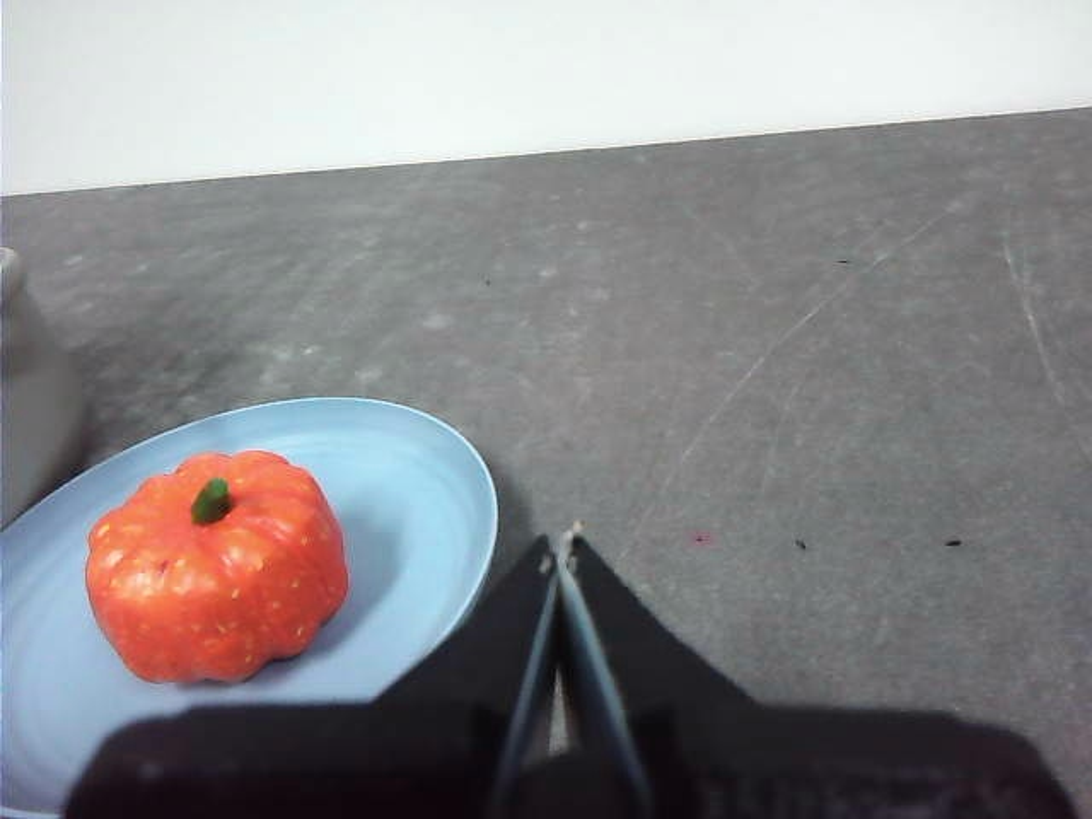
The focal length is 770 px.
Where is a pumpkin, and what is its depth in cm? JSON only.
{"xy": [217, 565], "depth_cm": 23.7}
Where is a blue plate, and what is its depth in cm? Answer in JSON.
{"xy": [418, 493], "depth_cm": 33.0}
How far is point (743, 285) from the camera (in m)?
0.467
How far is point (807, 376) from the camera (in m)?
0.380
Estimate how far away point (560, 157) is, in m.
0.733
